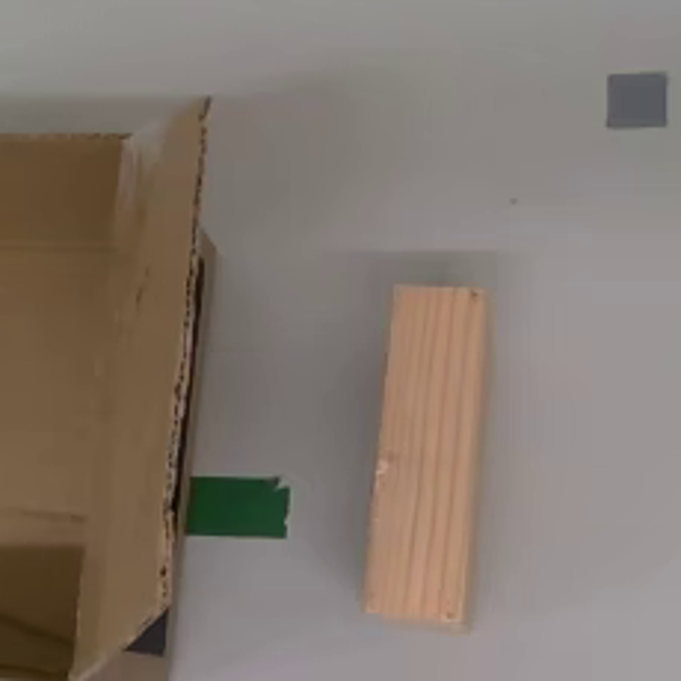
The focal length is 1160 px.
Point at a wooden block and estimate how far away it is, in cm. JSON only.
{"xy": [439, 327], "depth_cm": 42.8}
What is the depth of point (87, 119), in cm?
55.2
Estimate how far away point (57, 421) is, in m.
0.513
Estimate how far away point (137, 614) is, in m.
0.333
